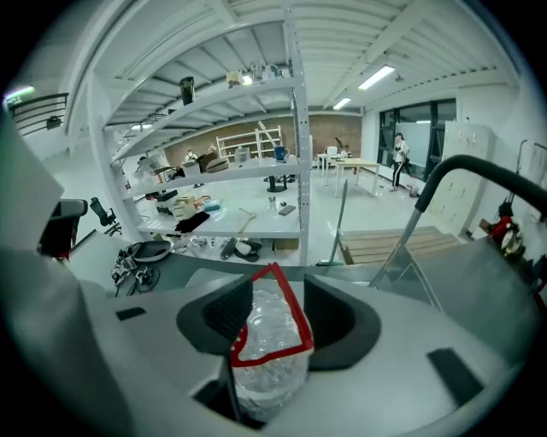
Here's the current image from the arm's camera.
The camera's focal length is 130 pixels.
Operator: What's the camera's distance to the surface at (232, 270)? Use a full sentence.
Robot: The estimated depth of the surface at (232, 270) from the camera is 96 centimeters.
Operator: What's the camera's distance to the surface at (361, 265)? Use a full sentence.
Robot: The estimated depth of the surface at (361, 265) from the camera is 87 centimeters.
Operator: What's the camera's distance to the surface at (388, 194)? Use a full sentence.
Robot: The estimated depth of the surface at (388, 194) from the camera is 263 centimeters.
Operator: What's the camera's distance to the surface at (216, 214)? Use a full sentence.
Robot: The estimated depth of the surface at (216, 214) from the camera is 116 centimeters.
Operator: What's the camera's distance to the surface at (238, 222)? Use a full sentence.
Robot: The estimated depth of the surface at (238, 222) from the camera is 101 centimeters.
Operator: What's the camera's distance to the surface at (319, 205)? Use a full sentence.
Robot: The estimated depth of the surface at (319, 205) from the camera is 248 centimeters.
